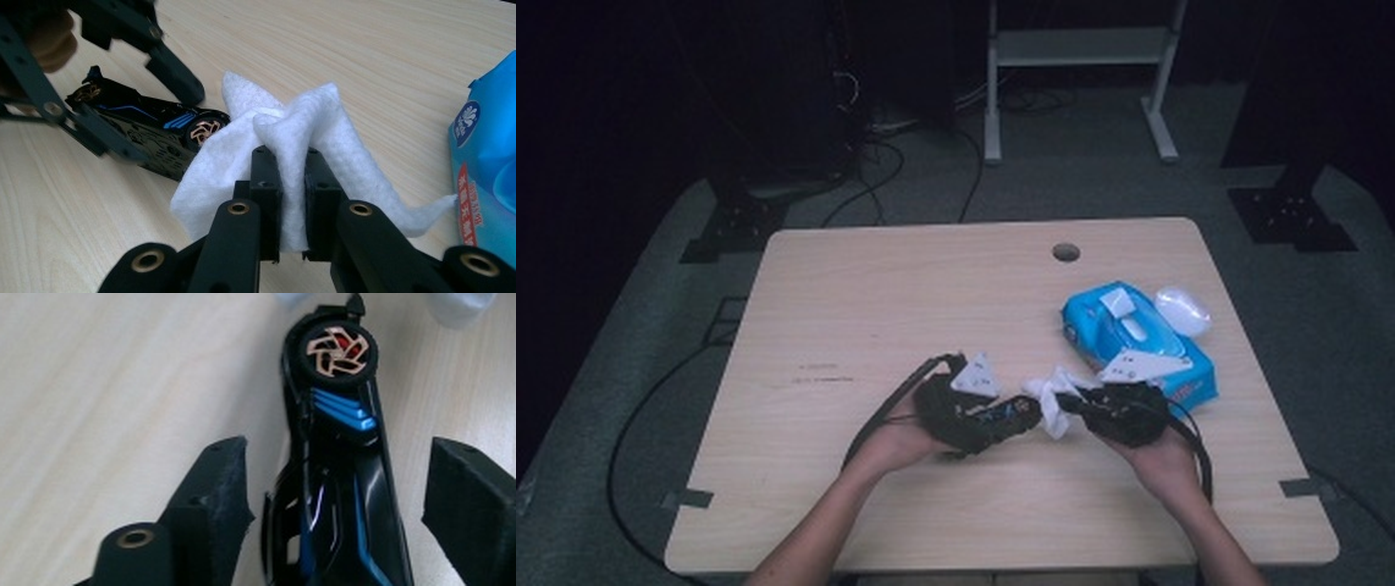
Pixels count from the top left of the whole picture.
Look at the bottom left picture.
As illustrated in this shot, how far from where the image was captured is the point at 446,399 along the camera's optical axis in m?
0.165

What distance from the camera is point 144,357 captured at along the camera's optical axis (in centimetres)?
20.0

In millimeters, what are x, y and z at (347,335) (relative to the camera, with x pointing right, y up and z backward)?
(21, 24, -91)

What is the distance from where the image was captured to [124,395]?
0.630 feet

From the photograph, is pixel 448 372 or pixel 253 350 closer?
pixel 448 372

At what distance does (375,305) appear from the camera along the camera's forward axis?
7.59 inches

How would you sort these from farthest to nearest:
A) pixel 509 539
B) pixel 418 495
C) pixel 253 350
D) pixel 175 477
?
pixel 253 350, pixel 175 477, pixel 418 495, pixel 509 539

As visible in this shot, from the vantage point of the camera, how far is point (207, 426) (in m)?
0.178

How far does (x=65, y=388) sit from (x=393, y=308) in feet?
0.536

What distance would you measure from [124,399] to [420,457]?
0.135 m

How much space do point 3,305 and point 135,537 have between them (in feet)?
0.722

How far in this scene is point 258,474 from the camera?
0.164 metres

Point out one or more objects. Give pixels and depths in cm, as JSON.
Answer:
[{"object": "black toy car", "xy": [331, 495], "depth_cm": 7.9}]

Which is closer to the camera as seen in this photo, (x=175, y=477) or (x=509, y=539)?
(x=509, y=539)

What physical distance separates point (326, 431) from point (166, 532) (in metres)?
0.039

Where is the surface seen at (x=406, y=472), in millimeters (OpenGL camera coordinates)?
(60, -13, -154)

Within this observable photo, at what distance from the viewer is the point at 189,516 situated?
0.071 m

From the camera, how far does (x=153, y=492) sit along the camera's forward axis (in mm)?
168
